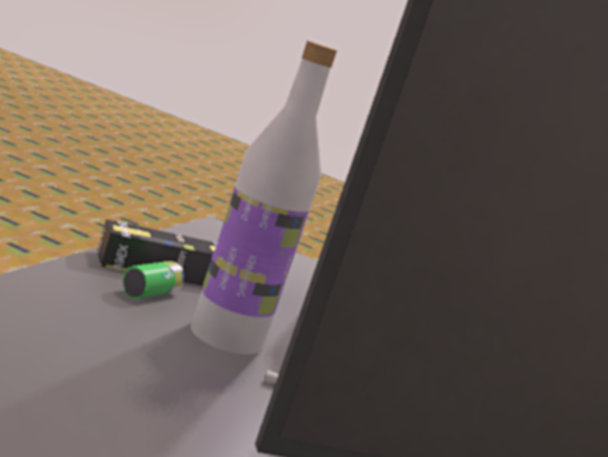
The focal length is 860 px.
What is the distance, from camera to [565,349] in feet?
1.54

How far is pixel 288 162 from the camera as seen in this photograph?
789 millimetres

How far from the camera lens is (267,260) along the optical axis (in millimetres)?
811

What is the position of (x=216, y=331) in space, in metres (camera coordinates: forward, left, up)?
(0.828, 0.084, -0.098)

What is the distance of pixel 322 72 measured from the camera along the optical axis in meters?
0.79

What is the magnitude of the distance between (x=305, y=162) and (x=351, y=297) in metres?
0.38

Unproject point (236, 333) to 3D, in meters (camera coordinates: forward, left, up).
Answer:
(0.827, 0.065, -0.101)

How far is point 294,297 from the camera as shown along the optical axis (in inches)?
41.35

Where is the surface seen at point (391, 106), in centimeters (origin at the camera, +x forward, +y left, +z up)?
(40.5, -4.1, 5.7)

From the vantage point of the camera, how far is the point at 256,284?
81.6cm

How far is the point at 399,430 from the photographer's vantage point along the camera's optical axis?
462 millimetres

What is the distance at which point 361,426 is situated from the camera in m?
0.46

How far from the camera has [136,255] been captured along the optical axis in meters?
0.94
